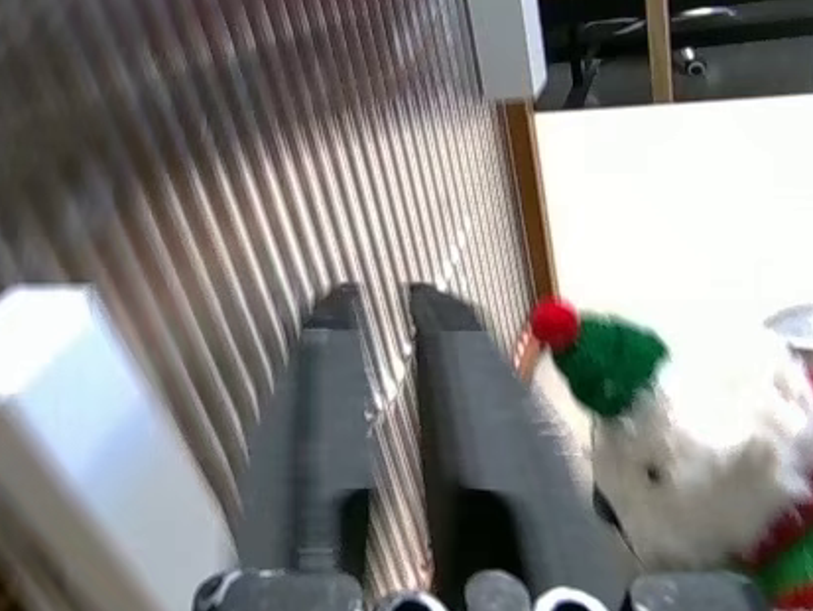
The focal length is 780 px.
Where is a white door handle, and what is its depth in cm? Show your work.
Position in the image: (79, 426)
Endpoints: (25, 525), (164, 406)
Apparent size = sqrt((164 - 25)^2 + (525 - 406)^2) = 183 px
Real size: about 2.7 cm
Distance = focal length * real size / apparent size = 780 * 2.7 / 183 = 11.5 cm
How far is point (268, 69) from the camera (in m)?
0.183
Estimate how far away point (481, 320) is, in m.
0.097
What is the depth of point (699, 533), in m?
0.209
